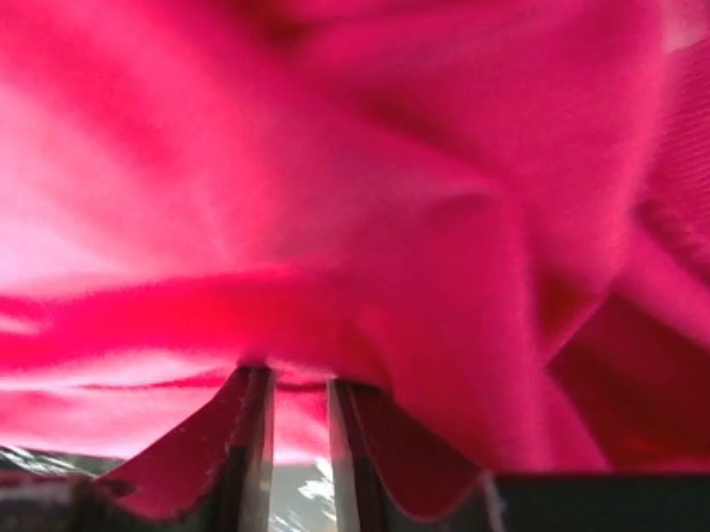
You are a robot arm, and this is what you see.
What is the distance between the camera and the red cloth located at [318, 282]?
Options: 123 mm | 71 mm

123 mm

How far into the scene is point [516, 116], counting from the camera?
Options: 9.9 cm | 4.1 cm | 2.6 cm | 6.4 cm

9.9 cm

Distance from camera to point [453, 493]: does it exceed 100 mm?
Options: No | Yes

No

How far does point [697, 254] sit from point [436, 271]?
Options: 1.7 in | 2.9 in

1.7 in

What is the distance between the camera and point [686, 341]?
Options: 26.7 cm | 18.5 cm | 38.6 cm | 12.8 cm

12.8 cm

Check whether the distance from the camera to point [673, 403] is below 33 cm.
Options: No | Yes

Yes

